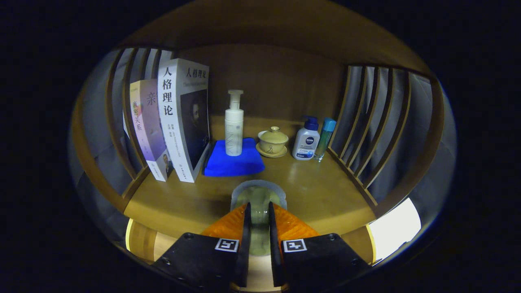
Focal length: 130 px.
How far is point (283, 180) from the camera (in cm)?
29.4
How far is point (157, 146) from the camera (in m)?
0.200
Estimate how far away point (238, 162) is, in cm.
29.7
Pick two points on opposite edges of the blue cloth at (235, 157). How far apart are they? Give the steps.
Real size ≈ 12.6 cm
Edges: (208, 160), (260, 155)
Size in pixels = √((260 − 208)² + (160 − 155)²) = 52 px
